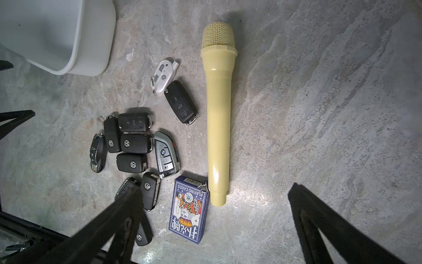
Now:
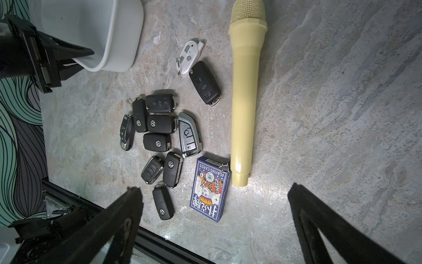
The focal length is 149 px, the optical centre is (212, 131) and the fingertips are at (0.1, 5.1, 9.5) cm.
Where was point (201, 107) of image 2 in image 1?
[178, 125]
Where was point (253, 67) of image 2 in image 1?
[225, 90]
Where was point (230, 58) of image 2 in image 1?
[205, 78]
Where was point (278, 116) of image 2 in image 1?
[253, 134]
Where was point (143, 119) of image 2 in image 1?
[116, 139]
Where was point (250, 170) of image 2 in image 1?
[228, 188]
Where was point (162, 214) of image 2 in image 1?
[139, 240]
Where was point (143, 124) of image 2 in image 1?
[116, 144]
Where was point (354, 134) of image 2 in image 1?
[320, 150]
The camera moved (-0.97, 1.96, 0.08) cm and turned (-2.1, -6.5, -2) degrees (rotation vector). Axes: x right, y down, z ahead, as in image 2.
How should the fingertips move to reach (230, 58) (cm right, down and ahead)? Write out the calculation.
Same point in image 1: (205, 78)
Lens distortion: small, but non-square pixels can throw off triangulation
Depth by eye ~ 23.7 cm
Right of the camera ~ 2.9 cm
Down from the camera ~ -10.8 cm
From the fingertips = (right, down, depth) - fingertips = (2.9, -10.8, 23.7) - (0.1, 5.1, 9.5) = (2.8, -15.9, 14.2) cm
Would closing now pinch that exact spot? no
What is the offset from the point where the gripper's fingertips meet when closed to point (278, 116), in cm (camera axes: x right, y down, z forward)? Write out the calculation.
Same point in image 1: (253, 134)
Lens distortion: small, but non-square pixels can throw off triangulation
Depth by eye ~ 21.5 cm
Right of the camera ~ 9.6 cm
Down from the camera ~ -1.9 cm
From the fingertips = (right, down, depth) - fingertips = (9.6, -1.9, 21.5) - (0.1, 5.1, 9.5) = (9.5, -7.0, 12.0) cm
Would closing now pinch that exact spot? no
